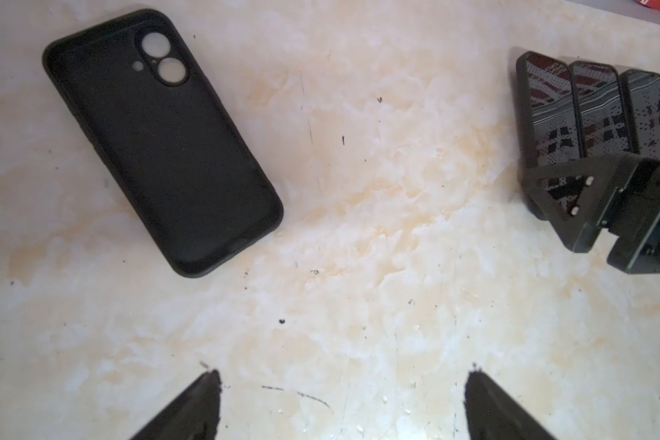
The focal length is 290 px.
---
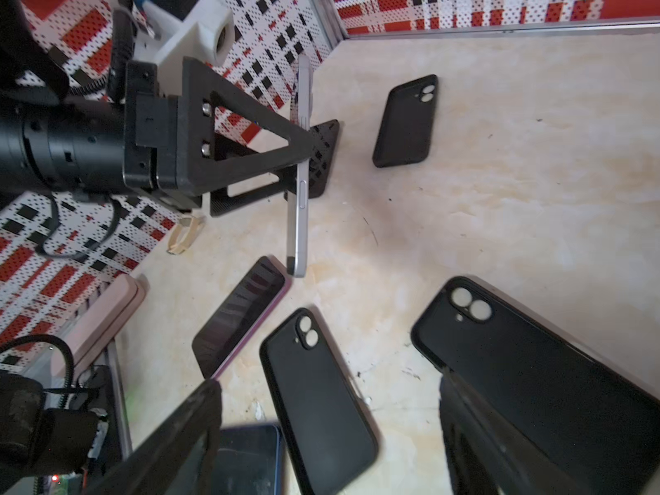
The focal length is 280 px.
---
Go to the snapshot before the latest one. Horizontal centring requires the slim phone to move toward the left.
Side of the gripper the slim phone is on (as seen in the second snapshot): left
